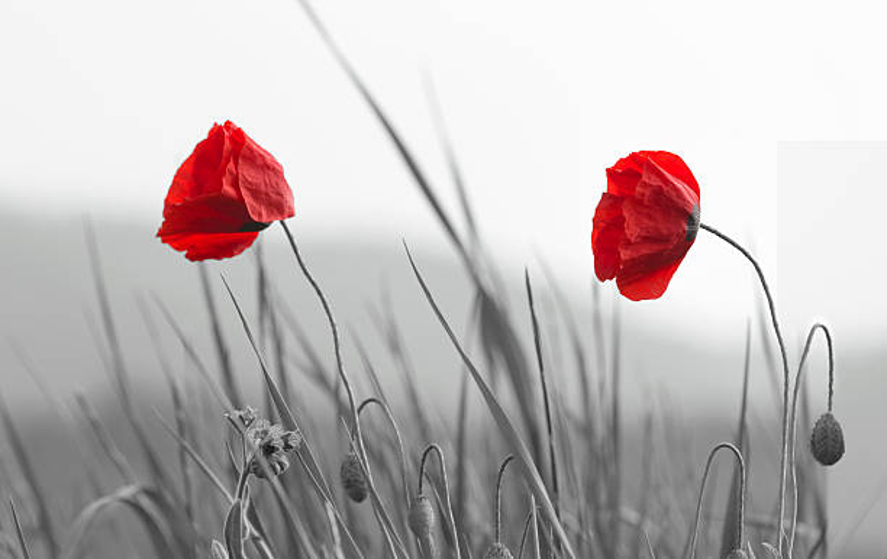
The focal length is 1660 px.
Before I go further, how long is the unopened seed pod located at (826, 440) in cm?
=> 2.1cm
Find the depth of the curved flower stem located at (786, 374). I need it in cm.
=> 62.3cm
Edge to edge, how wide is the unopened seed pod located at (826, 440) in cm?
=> 1.3cm
